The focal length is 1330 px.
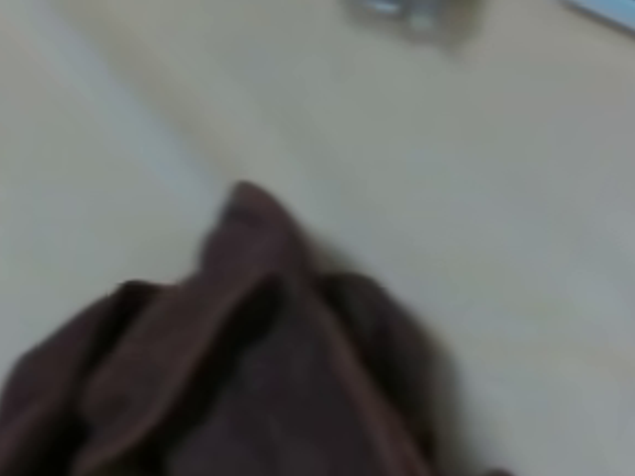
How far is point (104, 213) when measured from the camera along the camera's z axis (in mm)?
441

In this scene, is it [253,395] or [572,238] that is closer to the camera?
[253,395]

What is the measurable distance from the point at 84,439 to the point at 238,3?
16.5cm

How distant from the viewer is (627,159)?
1.447 feet

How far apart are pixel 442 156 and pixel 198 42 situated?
0.09 m

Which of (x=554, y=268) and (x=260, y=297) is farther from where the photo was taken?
(x=554, y=268)

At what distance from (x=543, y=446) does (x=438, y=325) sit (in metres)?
0.05

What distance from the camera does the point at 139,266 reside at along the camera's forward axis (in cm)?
43.5

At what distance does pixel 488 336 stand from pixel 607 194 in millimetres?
61

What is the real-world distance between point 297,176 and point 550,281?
0.09 metres

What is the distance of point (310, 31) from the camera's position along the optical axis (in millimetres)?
459

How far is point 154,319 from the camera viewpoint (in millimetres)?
380

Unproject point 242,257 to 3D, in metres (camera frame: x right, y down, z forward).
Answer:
(-0.021, 0.006, 0.376)

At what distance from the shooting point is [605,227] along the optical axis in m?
0.43

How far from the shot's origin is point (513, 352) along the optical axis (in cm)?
42.3

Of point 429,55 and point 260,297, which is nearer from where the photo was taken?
point 260,297

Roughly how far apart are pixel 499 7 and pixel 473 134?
1.86 inches

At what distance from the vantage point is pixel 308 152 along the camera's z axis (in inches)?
17.53

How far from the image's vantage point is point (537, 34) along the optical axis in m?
0.46

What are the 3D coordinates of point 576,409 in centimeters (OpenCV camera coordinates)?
(8.0, 5.3, 41.7)

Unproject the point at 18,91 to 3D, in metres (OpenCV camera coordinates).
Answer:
(-0.102, -0.051, 0.456)
